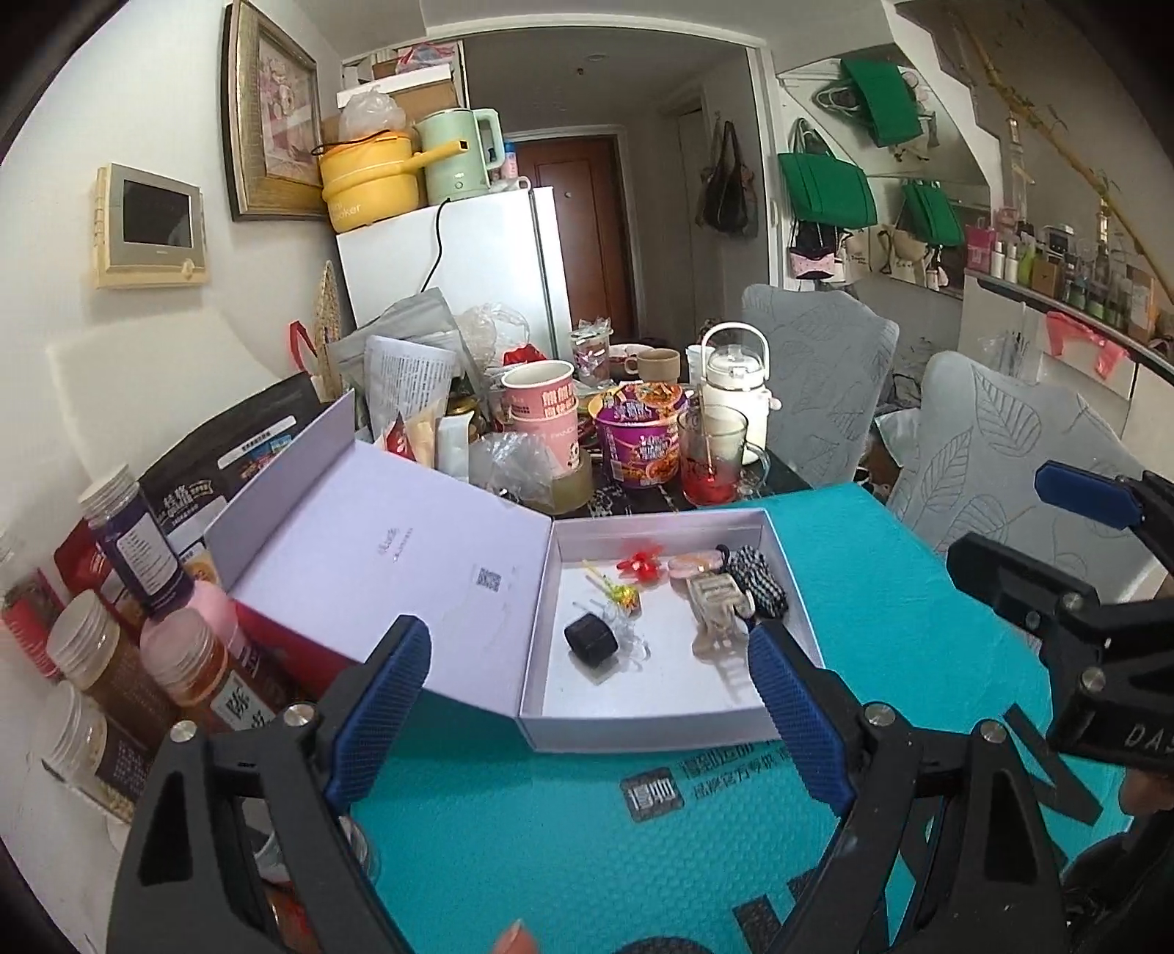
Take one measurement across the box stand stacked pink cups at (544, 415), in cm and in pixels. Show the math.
Physical size ≈ 8.4 cm
Opposite edges: (506, 417), (576, 415)
Size in pixels = √((576 - 506)² + (417 - 415)²) = 70 px
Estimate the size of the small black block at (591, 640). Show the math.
Physical size ≈ 4.2 cm
Opposite edges: (577, 619), (605, 661)
Size in pixels = √((605 - 577)² + (661 - 619)²) = 50 px
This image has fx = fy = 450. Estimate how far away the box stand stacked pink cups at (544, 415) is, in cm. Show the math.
Distance = focal length · physical size / size in pixels = 450 · 8.4 / 70 = 54.0 cm
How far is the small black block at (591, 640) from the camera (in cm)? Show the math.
Distance = focal length · physical size / size in pixels = 450 · 4.2 / 50 = 37.8 cm
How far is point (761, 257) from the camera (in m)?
1.733
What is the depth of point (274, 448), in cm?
33.4
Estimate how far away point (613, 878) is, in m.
0.218
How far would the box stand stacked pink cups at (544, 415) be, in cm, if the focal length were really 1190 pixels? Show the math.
Distance = focal length · physical size / size in pixels = 1190 · 8.4 / 70 = 142.8 cm
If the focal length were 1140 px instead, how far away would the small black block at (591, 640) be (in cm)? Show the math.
Distance = focal length · physical size / size in pixels = 1140 · 4.2 / 50 = 95.8 cm
